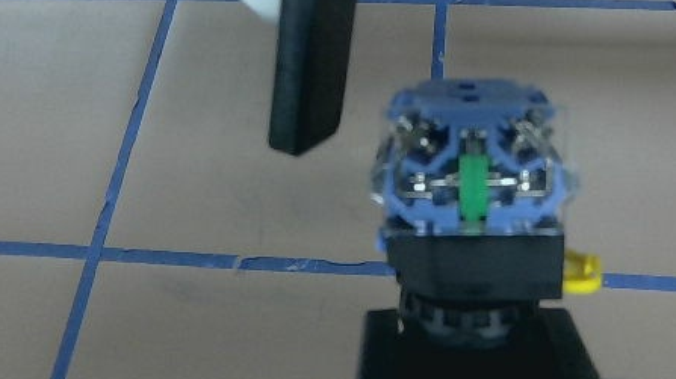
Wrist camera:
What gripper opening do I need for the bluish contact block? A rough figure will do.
Approximately 3 cm
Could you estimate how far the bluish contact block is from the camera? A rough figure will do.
Approximately 12 cm
